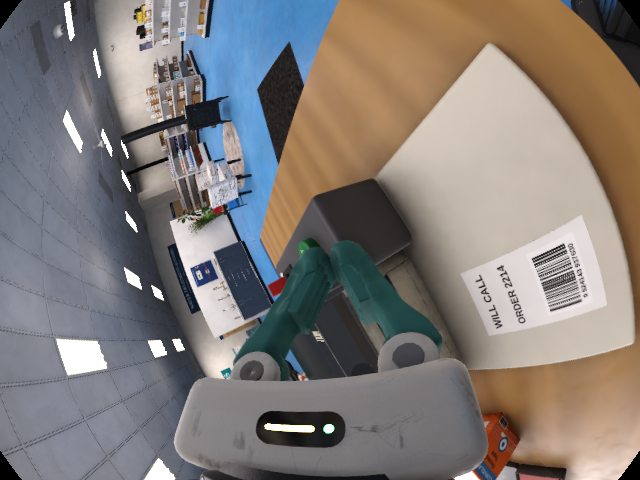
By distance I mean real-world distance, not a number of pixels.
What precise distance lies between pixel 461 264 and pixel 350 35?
21.3 centimetres

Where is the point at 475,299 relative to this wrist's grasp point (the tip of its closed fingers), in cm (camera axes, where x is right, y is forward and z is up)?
(11.1, 2.1, -3.4)

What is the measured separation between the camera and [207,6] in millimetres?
2358

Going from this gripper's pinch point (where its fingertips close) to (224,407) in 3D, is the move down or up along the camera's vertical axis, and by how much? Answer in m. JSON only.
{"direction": "down", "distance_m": 0.029}

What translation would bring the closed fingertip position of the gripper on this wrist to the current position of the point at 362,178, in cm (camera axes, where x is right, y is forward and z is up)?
(3.4, 9.3, 7.0)

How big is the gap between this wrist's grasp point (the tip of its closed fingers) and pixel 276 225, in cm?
36.3

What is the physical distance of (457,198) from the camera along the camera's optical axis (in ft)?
0.438

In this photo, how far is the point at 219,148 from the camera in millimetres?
4800

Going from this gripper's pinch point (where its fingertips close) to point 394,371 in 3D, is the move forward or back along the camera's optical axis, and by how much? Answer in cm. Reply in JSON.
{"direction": "back", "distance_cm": 8.0}

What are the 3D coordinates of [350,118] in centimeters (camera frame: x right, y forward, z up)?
(2.9, 19.5, 11.4)

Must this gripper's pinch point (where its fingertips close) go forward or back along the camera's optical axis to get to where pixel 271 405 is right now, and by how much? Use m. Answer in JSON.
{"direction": "back", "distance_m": 0.081}

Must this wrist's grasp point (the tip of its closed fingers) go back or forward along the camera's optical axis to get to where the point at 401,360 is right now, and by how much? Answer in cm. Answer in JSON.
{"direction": "back", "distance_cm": 6.7}

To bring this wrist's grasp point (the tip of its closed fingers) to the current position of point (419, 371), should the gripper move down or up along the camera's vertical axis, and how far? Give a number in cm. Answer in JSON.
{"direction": "down", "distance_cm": 1.6}

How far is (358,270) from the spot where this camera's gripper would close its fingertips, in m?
0.028

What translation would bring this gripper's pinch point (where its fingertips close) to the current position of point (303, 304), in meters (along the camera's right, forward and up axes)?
(-0.014, -0.031, -0.015)

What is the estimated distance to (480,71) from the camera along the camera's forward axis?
83 mm

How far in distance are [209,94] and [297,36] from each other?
4121 mm

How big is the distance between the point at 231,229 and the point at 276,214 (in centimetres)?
619.2

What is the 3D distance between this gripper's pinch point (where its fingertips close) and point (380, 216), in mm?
68

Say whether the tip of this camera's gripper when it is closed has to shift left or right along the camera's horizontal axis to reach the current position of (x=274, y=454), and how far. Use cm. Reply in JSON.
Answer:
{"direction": "left", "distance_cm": 1.6}
